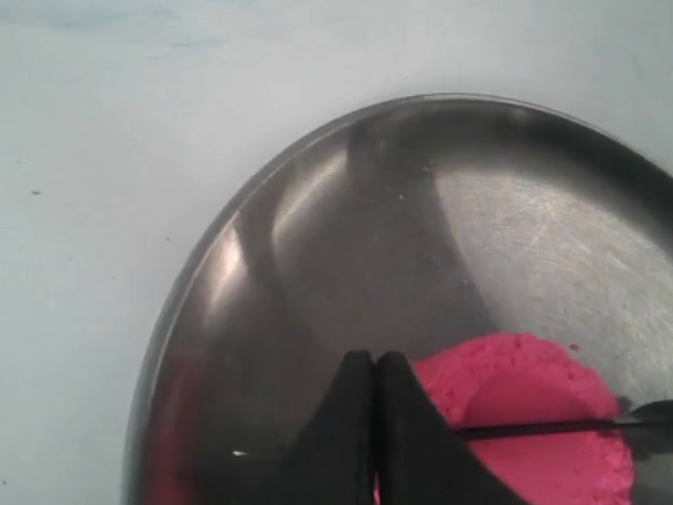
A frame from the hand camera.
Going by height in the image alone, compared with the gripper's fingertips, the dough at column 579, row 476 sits lower.
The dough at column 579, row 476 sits 64 mm from the gripper's fingertips.
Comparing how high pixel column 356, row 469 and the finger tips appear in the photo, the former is lower.
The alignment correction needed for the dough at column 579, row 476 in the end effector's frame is 52 mm right and 35 mm down.
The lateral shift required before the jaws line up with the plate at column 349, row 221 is 8 mm left.
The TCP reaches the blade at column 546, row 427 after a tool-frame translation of 44 mm right, 25 mm down and 21 mm forward.
